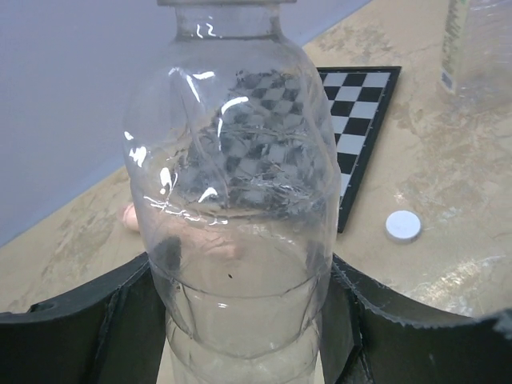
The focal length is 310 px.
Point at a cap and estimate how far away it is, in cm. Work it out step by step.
Position in the image: (402, 223)
Edge pixels: (386, 227), (421, 227)
Apparent size = 421 - 386 = 35 px
True size ~ 3.9 cm
Depth = focal length * true size / apparent size = 310 * 3.9 / 35 = 34.5 cm
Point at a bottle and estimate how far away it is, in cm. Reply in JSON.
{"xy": [477, 43], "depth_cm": 36.7}
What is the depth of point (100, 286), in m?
0.088
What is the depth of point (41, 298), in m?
0.518
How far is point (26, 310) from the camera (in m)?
0.514
